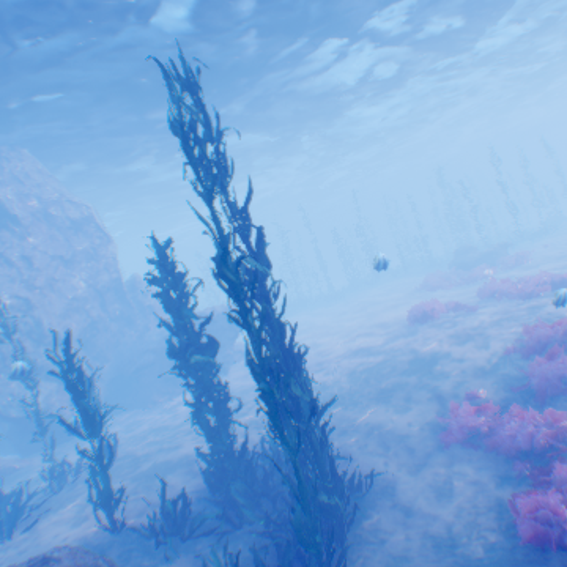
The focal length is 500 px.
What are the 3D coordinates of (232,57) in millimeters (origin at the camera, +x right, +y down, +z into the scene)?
(-2062, -9499, 20412)

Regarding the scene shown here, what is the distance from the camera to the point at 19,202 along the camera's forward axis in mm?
22026

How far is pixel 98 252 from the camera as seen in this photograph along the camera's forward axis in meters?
25.1

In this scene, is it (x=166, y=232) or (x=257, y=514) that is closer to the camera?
(x=257, y=514)

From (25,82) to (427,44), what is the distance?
1897cm

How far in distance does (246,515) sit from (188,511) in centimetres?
130

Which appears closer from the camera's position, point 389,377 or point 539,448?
point 539,448

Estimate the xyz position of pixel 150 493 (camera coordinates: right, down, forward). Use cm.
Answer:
(-285, 457, 1218)

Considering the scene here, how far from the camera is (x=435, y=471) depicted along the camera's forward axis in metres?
10.5

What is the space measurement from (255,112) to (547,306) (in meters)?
19.5

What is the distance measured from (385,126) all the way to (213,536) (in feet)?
124

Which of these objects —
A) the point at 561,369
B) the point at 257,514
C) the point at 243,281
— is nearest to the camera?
the point at 243,281

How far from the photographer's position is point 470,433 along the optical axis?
36.4 feet

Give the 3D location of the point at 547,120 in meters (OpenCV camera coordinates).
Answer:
(39.75, -24.54, 69.71)

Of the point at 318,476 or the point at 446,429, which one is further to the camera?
the point at 446,429

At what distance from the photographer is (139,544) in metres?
10.3

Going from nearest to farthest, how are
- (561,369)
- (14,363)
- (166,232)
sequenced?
1. (561,369)
2. (14,363)
3. (166,232)

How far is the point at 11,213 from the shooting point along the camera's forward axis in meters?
21.5

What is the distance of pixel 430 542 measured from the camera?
8797 mm

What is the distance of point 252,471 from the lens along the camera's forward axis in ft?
36.2

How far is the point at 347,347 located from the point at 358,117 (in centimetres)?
2210

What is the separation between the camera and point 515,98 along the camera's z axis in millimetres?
46282

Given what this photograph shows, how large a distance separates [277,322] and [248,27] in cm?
1382
